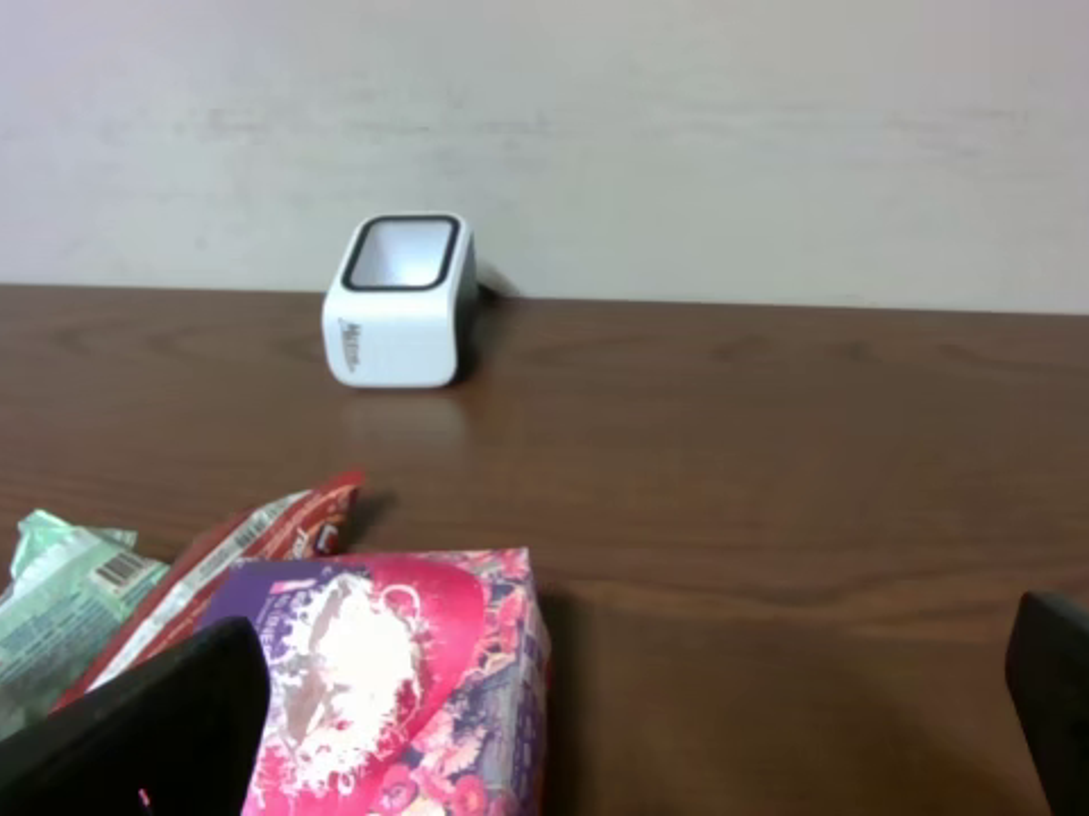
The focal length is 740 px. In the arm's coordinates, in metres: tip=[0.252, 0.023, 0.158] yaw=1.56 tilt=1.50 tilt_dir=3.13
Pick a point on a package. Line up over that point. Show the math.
Package: at (404, 638)
Going straight down, the gripper lands: below the picture
Gap right in the picture: about -0.074 m
Gap up in the picture: about 0.107 m
Picture right, in the arm's axes = (cos(yaw), sin(yaw)) = (cos(1.56), sin(1.56)) = (0.011, 1.000)
Picture up, in the arm's axes = (-sin(yaw), cos(yaw)) = (-1.000, 0.011)
Move = gap right * picture right + gap up * picture up = -0.074 * (0.011, 1.000) + 0.107 * (-1.000, 0.011) = (-0.108, -0.073) m
New position = tip + move = (0.252, 0.023) + (-0.108, -0.073) = (0.144, -0.050) m
Distance to move = sqrt((-0.108)^2 + (-0.073)^2) = 0.130 m
Lined up to begin with (within 0.02 m)? 0.130 >= 0.02, so no
